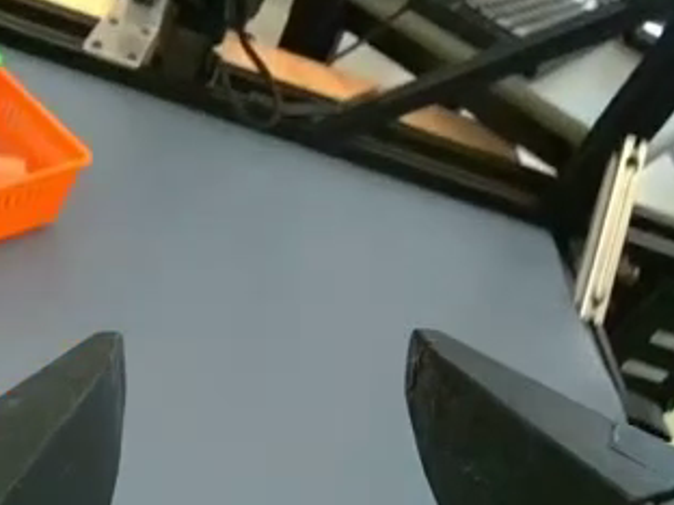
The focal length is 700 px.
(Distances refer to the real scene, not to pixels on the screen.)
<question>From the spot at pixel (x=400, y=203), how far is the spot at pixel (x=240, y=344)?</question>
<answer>23.5 centimetres</answer>
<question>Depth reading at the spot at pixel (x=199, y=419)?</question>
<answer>36.1 centimetres</answer>
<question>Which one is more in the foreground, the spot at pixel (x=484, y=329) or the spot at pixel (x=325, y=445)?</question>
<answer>The spot at pixel (x=325, y=445)</answer>
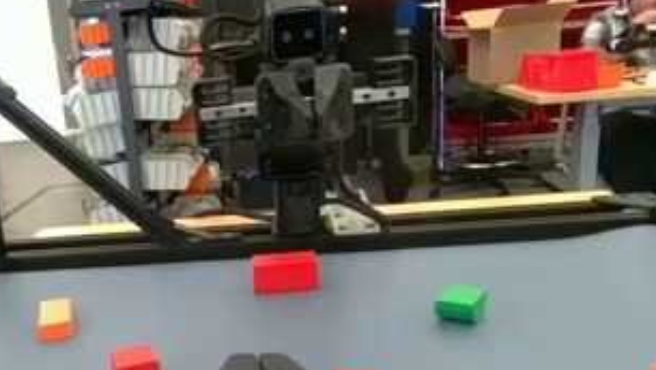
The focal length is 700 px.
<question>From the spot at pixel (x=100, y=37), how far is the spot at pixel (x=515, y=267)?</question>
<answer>225.8 centimetres</answer>
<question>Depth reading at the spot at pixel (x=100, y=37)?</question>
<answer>258.9 centimetres</answer>
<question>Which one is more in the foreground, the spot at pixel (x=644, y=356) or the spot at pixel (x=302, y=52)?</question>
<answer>The spot at pixel (x=644, y=356)</answer>
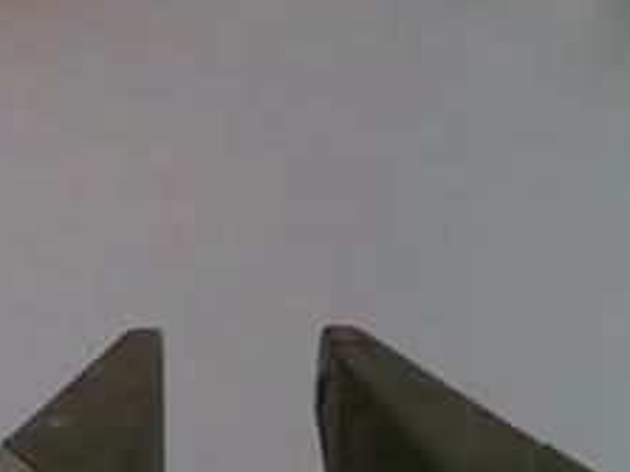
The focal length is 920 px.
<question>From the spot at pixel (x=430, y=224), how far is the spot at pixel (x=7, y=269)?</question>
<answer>13.7 centimetres</answer>
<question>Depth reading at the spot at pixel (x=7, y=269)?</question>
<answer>25.0 centimetres</answer>
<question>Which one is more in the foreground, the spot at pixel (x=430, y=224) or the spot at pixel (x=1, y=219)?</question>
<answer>The spot at pixel (x=1, y=219)</answer>
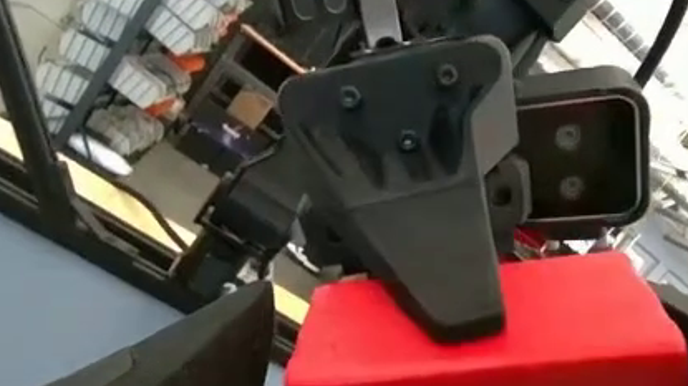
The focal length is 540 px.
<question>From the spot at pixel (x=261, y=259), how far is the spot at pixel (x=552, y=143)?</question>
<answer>41.3 centimetres</answer>
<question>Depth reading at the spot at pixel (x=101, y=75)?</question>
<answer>236.4 centimetres</answer>
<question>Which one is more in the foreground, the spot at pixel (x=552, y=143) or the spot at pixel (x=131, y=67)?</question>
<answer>The spot at pixel (x=552, y=143)</answer>
